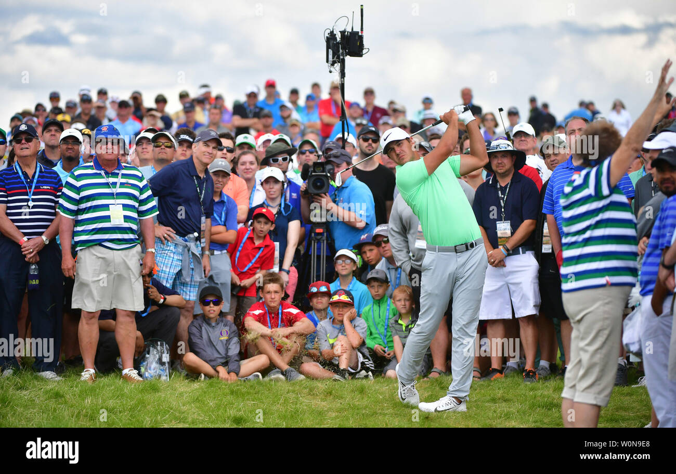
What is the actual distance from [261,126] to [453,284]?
1570 cm

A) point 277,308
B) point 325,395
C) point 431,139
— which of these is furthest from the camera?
point 431,139

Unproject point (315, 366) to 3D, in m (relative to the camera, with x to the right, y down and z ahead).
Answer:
(-0.25, 1.43, 15.87)

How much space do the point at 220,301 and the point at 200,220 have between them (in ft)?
3.46

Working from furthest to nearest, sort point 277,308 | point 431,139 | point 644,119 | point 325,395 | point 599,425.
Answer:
point 431,139 → point 277,308 → point 325,395 → point 599,425 → point 644,119

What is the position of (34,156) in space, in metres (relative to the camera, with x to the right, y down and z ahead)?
(-3.26, -0.86, 15.35)

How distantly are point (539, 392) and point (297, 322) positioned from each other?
143 inches

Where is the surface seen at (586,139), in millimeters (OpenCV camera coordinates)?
(1634, -640, 9406)

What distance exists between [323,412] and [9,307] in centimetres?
400

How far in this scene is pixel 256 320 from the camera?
16.3 meters

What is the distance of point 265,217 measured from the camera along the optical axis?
17578 mm

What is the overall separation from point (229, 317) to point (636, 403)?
5.77 meters

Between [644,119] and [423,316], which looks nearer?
[644,119]

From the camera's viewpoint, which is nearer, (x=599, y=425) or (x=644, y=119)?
(x=644, y=119)

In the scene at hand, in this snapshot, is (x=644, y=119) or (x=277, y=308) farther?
(x=277, y=308)

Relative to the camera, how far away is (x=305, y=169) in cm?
1775

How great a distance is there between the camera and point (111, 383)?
44.4ft

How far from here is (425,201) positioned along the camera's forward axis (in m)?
12.5

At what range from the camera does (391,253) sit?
57.5 ft

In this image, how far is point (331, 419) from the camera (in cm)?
1218

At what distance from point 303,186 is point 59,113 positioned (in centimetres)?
1147

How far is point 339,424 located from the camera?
1180 cm

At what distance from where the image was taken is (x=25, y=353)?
50.1 feet
